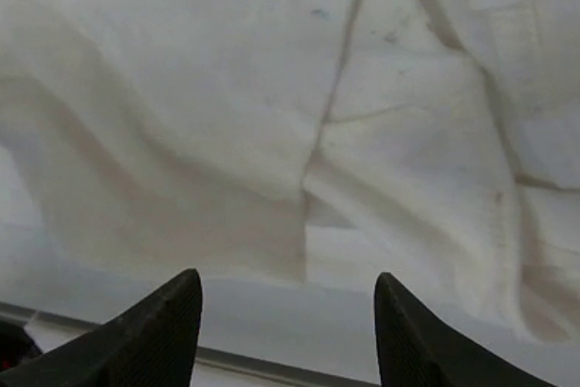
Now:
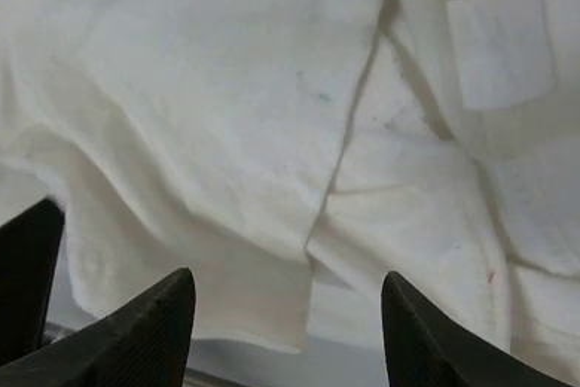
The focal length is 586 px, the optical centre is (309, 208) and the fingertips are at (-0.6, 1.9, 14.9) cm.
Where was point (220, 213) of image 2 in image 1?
[209, 154]
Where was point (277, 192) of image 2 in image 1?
[269, 126]
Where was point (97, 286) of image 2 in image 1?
[78, 240]
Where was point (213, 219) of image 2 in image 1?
[201, 161]
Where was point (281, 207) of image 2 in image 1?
[274, 143]
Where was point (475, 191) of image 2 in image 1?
[481, 105]
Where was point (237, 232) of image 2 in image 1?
[227, 174]
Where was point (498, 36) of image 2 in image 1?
out of view
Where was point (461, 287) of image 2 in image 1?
[467, 213]
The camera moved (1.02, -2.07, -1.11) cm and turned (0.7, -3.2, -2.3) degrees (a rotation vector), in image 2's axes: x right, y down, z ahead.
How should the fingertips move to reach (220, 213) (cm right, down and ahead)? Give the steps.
Match in image 1: (209, 154)
Lens distortion: small
With the camera's turn undone = (209, 154) rotated by (-0.7, 3.2, 2.3) degrees = (245, 158)
Parallax in y = 158 - 213 = -55 px
Pixels from centre = 158 - 208 = -50 px
Depth = (focal length * move down - pixels from centre * move ahead) / parallax = (586 * (-2.07) - (-50) * (-1.11)) / (-55) = (-1213.02 - 55.5) / (-55) = -1268.52 / (-55) = 23.1 cm
Right of the camera = (x - centre x) * depth / focal length = (220 - 309) * 23.1 / 586 = -3.5 cm
Down from the camera = (y - centre y) * depth / focal length = (213 - 208) * 23.1 / 586 = 0.2 cm
From the fingertips = (right, down, depth) - fingertips = (-3.5, 0.2, 23.1) - (-0.6, 1.9, 14.9) = (-2.9, -1.7, 8.2) cm
Between the fingers? no
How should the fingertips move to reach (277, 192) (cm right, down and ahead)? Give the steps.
Match in image 1: (269, 126)
Lens distortion: small
With the camera's turn undone = (269, 126) rotated by (-0.7, 3.2, 2.3) degrees = (305, 133)
Parallax in y = 133 - 192 = -59 px
Pixels from centre = 133 - 208 = -75 px
Depth = (focal length * move down - pixels from centre * move ahead) / parallax = (586 * (-2.07) - (-75) * (-1.11)) / (-59) = (-1213.02 - 83.25) / (-59) = -1296.27 / (-59) = 22.0 cm
Right of the camera = (x - centre x) * depth / focal length = (277 - 309) * 22.0 / 586 = -1.2 cm
Down from the camera = (y - centre y) * depth / focal length = (192 - 208) * 22.0 / 586 = -0.6 cm
From the fingertips = (right, down, depth) - fingertips = (-1.2, -0.6, 22.0) - (-0.6, 1.9, 14.9) = (-0.6, -2.5, 7.1) cm
Between the fingers? no
